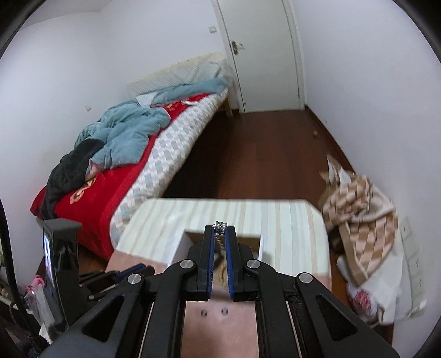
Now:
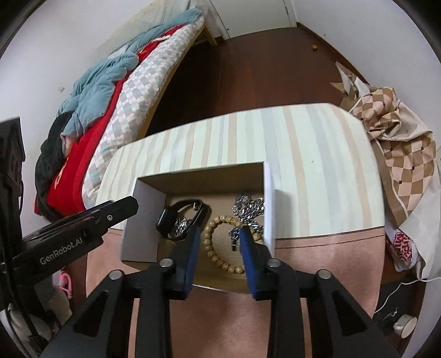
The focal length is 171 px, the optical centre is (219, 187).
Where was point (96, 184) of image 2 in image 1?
[125, 219]
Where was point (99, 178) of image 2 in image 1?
[129, 215]
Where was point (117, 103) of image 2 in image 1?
[149, 156]
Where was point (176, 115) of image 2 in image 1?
[186, 177]
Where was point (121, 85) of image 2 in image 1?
[154, 140]
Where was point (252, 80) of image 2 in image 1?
[256, 161]
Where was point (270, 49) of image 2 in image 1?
[276, 132]
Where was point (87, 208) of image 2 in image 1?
[112, 235]
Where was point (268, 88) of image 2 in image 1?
[268, 170]
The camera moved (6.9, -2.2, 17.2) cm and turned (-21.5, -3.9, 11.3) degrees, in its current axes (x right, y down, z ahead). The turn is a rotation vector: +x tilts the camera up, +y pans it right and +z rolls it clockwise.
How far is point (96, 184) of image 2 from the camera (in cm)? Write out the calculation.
Match in image 1: (125, 219)
Lens distortion: too large to triangulate
Depth by eye: about 40.1 cm
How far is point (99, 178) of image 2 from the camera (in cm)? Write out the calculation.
Match in image 1: (129, 215)
Lens distortion: too large to triangulate
Depth by eye: about 40.9 cm
